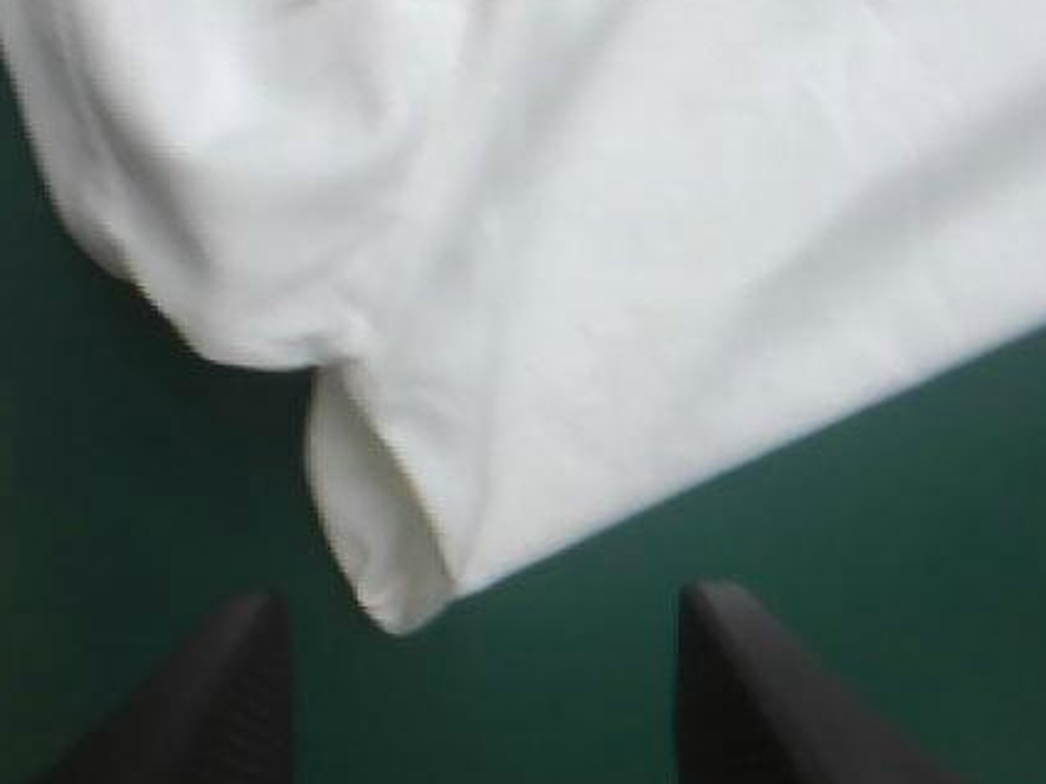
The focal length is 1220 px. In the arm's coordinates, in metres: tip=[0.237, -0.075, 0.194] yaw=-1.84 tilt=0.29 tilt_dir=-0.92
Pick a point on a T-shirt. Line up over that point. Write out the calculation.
T-shirt: at (684, 149)
Spot straight below the gripper: (379, 453)
Gap right in the image ~ 0.058 m
Gap up in the image ~ 0.054 m
Image right, in the arm's axes = (cos(yaw), sin(yaw)) = (cos(-1.84), sin(-1.84)) = (-0.266, -0.964)
Image up, in the arm's axes = (-sin(yaw), cos(yaw)) = (0.964, -0.266)
Move = gap right * image right + gap up * image up = 0.058 * (-0.266, -0.964) + 0.054 * (0.964, -0.266) = (0.037, -0.070) m
Target = tip + move = (0.237, -0.075) + (0.037, -0.070) = (0.274, -0.145) m
Length of the move = sqrt(0.037**2 + (-0.070)**2) = 0.079 m
Lined up already (within 0.02 m)? 0.079 >= 0.02, so no
